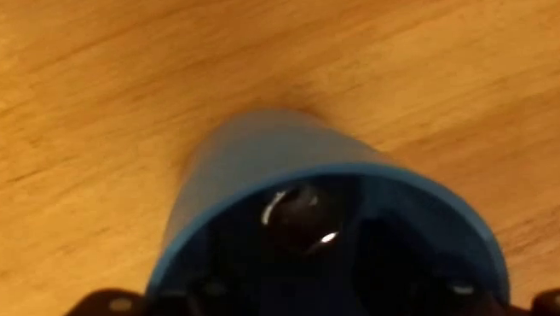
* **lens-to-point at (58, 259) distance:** 21 cm
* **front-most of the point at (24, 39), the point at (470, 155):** the point at (24, 39)
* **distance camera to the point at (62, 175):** 20 cm
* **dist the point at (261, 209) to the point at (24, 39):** 9 cm
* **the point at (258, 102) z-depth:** 20 cm
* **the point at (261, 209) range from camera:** 21 cm
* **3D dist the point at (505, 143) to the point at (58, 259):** 16 cm
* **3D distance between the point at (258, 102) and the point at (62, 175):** 7 cm
